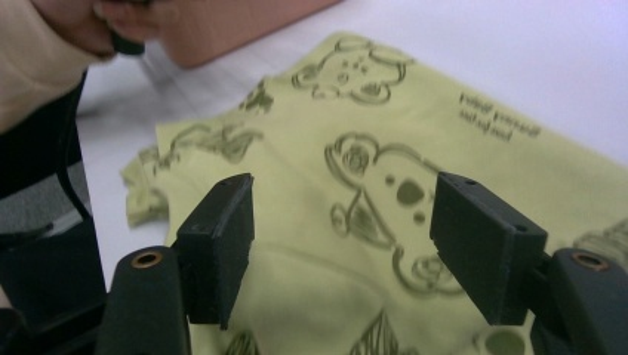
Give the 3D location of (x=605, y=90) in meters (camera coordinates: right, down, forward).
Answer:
(0.202, -0.060, 0.221)

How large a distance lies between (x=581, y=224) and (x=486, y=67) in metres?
0.156

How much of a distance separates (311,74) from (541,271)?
23.1 centimetres

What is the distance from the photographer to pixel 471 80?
25.7cm

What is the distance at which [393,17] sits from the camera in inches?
13.99

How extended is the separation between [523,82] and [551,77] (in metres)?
0.020

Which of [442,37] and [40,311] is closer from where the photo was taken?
[40,311]

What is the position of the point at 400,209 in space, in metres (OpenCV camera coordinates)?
(0.048, 0.018, 0.177)

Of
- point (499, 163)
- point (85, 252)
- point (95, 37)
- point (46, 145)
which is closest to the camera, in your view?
point (499, 163)

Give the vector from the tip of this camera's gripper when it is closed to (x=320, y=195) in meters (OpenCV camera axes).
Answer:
(-0.005, 0.004, 0.068)

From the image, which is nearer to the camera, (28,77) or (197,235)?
(197,235)

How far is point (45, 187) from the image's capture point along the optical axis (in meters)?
1.307

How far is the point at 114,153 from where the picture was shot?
28.8 centimetres

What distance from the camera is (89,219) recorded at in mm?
325

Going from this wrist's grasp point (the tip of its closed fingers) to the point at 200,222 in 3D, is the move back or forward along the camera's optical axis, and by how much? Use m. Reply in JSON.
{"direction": "back", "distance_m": 0.039}

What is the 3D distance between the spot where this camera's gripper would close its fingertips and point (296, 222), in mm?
57

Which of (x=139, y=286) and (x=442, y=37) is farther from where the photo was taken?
(x=442, y=37)

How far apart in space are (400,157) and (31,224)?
1.484 m

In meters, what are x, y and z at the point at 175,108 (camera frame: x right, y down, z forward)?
(-0.136, -0.067, 0.317)

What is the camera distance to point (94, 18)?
0.256 m

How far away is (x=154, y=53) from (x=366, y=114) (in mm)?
328

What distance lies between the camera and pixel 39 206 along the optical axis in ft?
4.062

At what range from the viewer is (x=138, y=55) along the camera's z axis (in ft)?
0.931

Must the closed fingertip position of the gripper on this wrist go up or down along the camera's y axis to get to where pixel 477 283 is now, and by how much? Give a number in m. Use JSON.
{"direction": "down", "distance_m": 0.020}

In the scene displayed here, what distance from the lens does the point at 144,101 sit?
1.113 ft

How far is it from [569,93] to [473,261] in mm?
218

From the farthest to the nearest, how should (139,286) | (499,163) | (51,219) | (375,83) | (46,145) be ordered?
(51,219)
(46,145)
(375,83)
(499,163)
(139,286)
